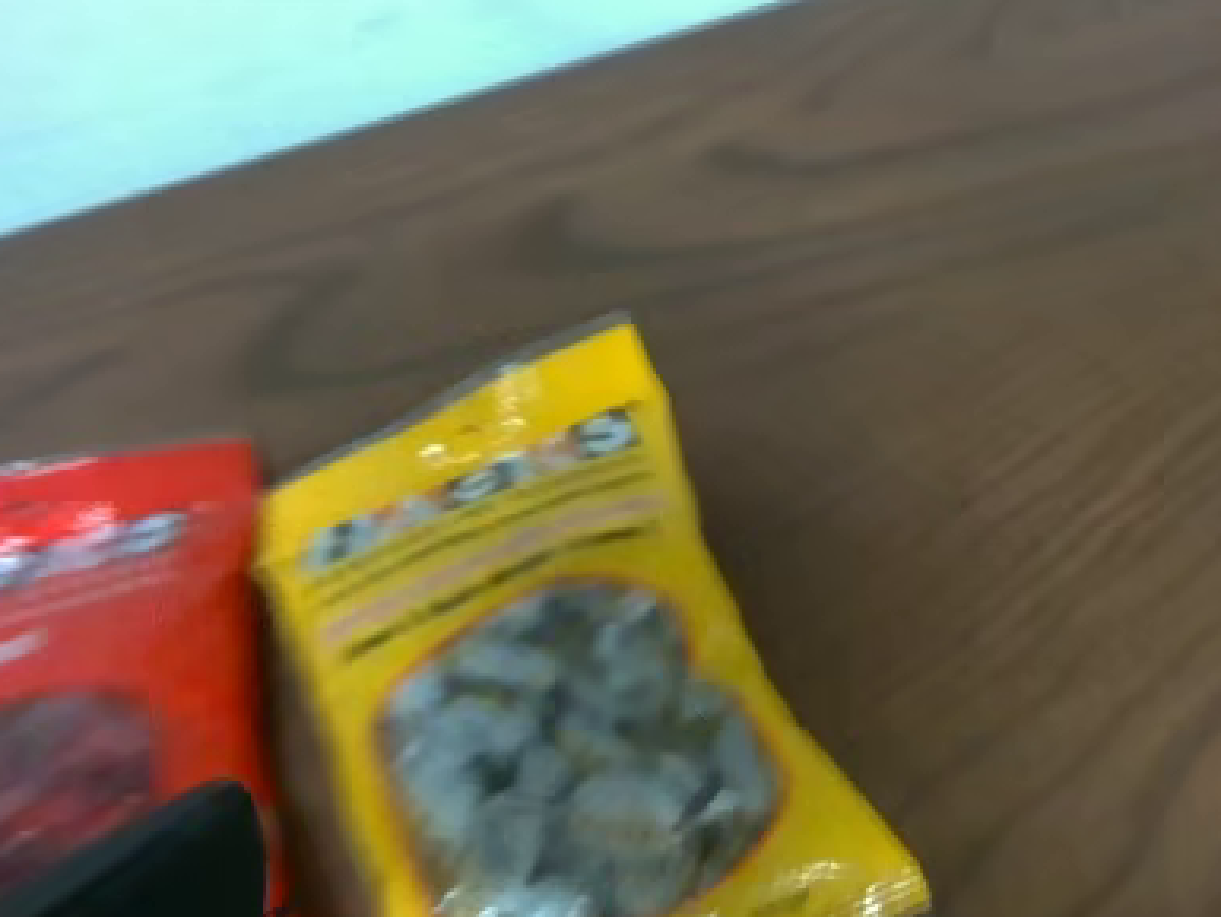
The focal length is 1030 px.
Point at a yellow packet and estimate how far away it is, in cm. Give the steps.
Location: (620, 851)
Edges: (338, 816), (741, 624)
Size in pixels = sqrt((741 - 338)**2 + (816 - 624)**2) = 446 px
True size ~ 10.1 cm
Distance = focal length * true size / size in pixels = 1030 * 10.1 / 446 = 23.3 cm
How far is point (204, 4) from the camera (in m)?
0.332
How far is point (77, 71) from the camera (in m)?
0.329
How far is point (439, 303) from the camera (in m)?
0.332
